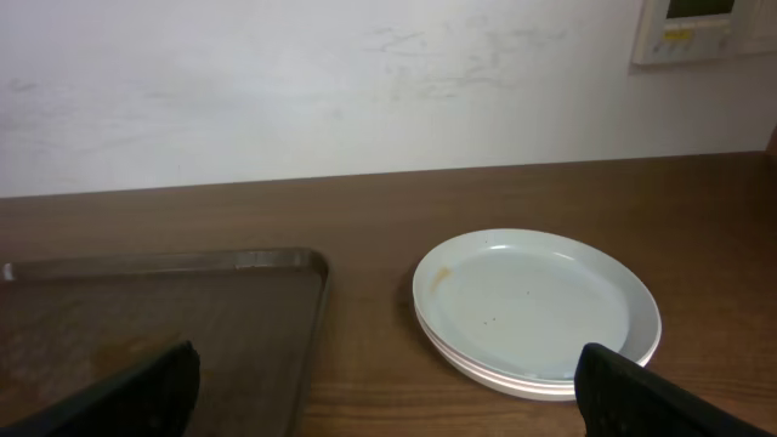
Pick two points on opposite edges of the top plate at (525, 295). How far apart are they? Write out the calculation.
Physical size ~ 18.3 cm
Edge pixels: (414, 291), (659, 322)
Apparent size = sqrt((659 - 414)**2 + (322 - 291)**2) = 247 px
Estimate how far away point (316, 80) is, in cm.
55.5
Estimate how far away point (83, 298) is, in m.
0.40
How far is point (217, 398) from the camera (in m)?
0.28
